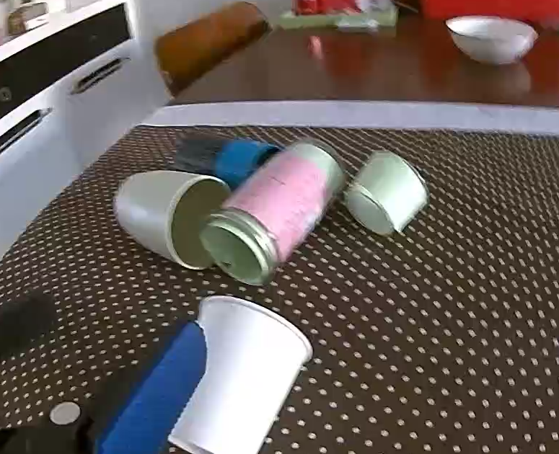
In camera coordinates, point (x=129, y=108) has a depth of 166.6 cm.
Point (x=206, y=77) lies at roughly 85.4 cm from the camera.
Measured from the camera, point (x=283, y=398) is 26.0 cm away.
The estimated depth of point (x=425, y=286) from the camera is 33.5 cm.
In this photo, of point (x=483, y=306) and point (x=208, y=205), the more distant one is point (x=208, y=205).
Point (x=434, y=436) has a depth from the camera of 23.8 cm.
